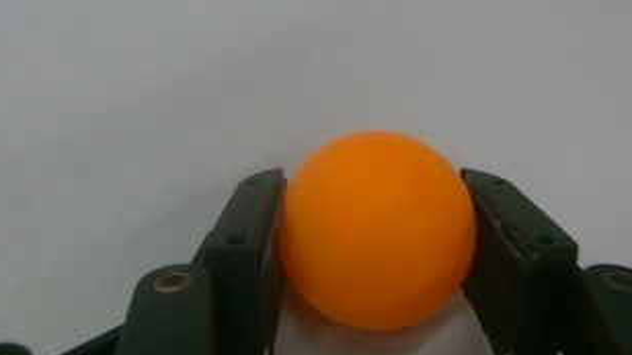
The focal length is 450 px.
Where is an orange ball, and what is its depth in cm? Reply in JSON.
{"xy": [378, 224], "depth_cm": 6.7}
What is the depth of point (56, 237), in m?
0.109
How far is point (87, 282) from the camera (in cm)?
10.5
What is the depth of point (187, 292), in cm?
6.4
